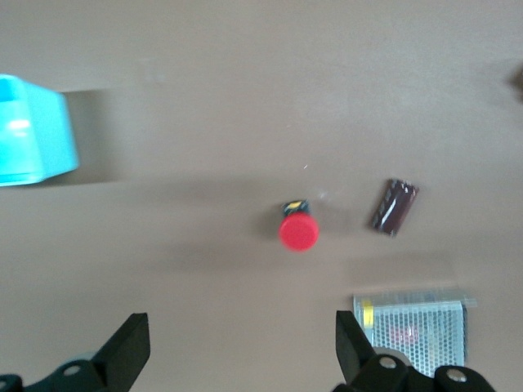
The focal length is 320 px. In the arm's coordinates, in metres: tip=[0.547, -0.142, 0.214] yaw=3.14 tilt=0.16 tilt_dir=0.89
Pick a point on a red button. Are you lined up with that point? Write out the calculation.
Red button: at (298, 229)
Where the gripper would land: (273, 212)
Offset right in the image ≈ 0.029 m
Offset up in the image ≈ 0.002 m
Image right, in the arm's axes = (cos(yaw), sin(yaw)) = (cos(3.14), sin(3.14)) = (-1.000, 0.002)
Image up, in the arm's axes = (-sin(yaw), cos(yaw)) = (-0.002, -1.000)
Move = offset right × image right + offset up × image up = 0.029 × (-1.000, 0.002) + 0.002 × (-0.002, -1.000) = (-0.029, -0.002) m
New position = tip + move = (0.547, -0.142) + (-0.029, -0.002) = (0.518, -0.144) m
Distance to move = √((-0.029)² + (-0.002)²) = 0.029 m
Lined up (within 0.02 m)? 0.029 ≥ 0.02, so no
